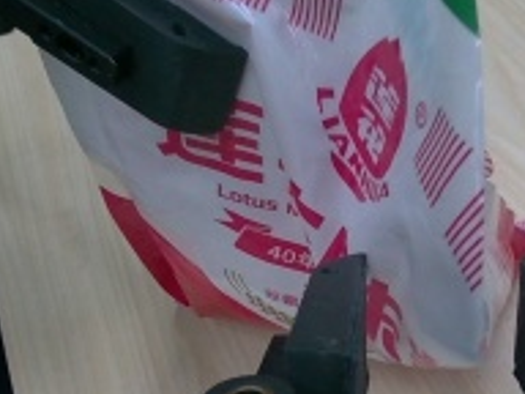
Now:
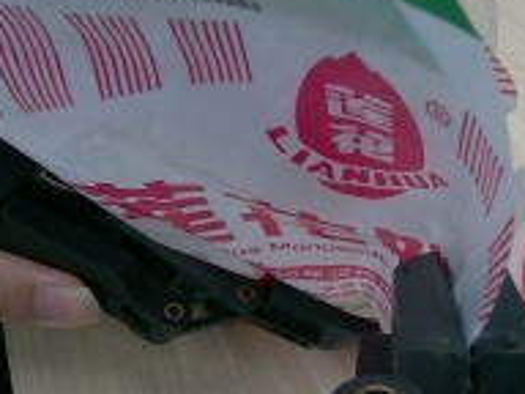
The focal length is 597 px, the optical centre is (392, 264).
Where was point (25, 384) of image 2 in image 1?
[22, 369]
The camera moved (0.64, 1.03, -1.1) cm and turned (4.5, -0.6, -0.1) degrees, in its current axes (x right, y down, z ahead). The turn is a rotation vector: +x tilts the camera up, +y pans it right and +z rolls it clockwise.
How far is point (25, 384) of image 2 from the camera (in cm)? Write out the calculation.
Same point in image 1: (22, 369)
Lens distortion: small
Without the rotation = (22, 369) rotated by (-4.5, 0.6, 0.1) degrees = (24, 417)
Disparity in y = 417 - 384 = 33 px
Pixels from centre = 417 - 264 = 153 px
Depth = (focal length · move down - pixels from centre · move ahead) / disparity = (597 · 1.03 - 153 · (-1.1)) / 33 = (614.91 - (-168.3)) / 33 = 783.21 / 33 = 23.7 cm
